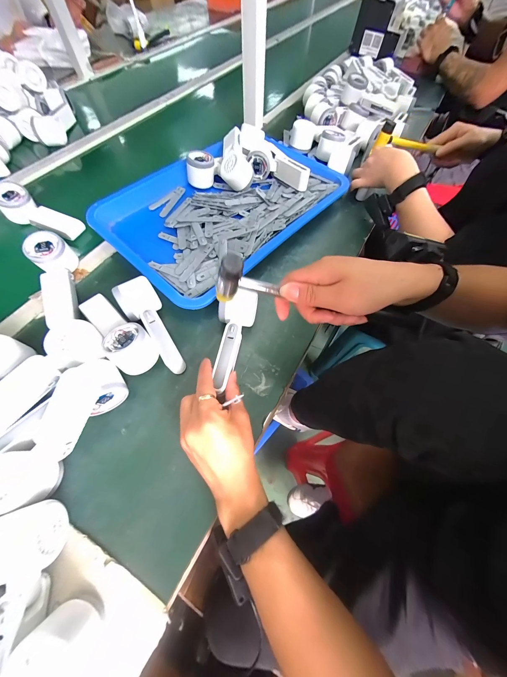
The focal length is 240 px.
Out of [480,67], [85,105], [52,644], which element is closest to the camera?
[52,644]

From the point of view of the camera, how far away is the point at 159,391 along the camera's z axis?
0.346 meters

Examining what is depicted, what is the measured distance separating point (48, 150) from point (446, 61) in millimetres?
1326

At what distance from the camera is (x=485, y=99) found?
0.798 meters

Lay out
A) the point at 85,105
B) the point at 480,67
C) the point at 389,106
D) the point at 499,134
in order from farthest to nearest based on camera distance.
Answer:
the point at 85,105 > the point at 480,67 > the point at 389,106 > the point at 499,134

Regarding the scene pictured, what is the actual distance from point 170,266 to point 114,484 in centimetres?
34.3

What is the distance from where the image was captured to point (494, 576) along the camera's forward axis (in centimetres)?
26.4

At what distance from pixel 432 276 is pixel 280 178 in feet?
1.459

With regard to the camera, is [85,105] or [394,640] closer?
[394,640]

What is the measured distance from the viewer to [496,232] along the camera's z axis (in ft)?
1.158

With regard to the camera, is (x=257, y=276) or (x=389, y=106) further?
(x=389, y=106)

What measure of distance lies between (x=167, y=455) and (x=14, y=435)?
0.173 metres

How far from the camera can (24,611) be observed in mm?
218

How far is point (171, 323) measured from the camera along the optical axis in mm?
390

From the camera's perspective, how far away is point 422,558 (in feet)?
1.164

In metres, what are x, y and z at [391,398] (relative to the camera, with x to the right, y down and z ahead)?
(0.127, 0.055, 0.217)

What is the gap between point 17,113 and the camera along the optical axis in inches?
25.06

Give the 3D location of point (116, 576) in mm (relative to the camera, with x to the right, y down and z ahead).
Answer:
(-146, 254, 253)

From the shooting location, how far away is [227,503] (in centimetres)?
25.0

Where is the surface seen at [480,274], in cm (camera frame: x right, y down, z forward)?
(29.4, -8.2, 30.7)

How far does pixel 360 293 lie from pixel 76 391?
0.353 metres

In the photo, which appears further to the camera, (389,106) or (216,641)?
(389,106)

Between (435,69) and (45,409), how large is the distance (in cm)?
161.4
